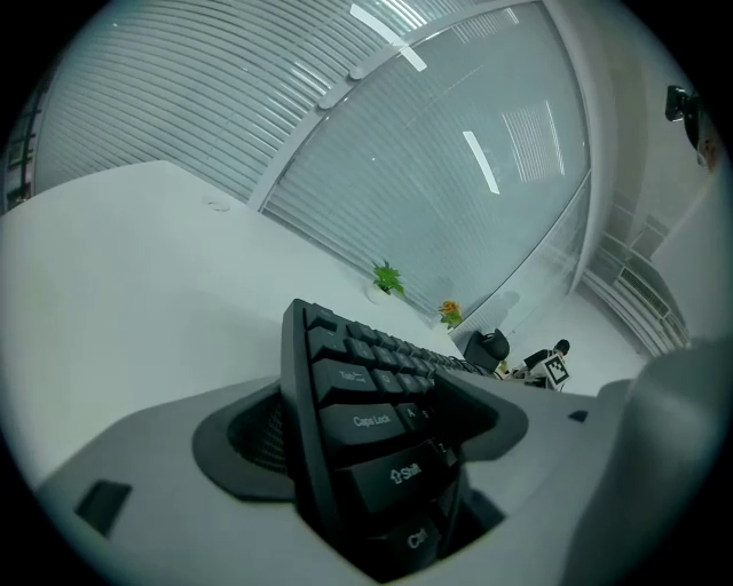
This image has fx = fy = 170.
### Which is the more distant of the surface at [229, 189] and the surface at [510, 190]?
The surface at [510, 190].

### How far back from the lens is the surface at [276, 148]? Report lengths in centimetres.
27.6 cm.

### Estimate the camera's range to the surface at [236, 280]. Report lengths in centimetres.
20.2 cm.

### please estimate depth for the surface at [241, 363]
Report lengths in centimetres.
13.9 cm.

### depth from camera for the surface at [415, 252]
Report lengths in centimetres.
55.0 cm.

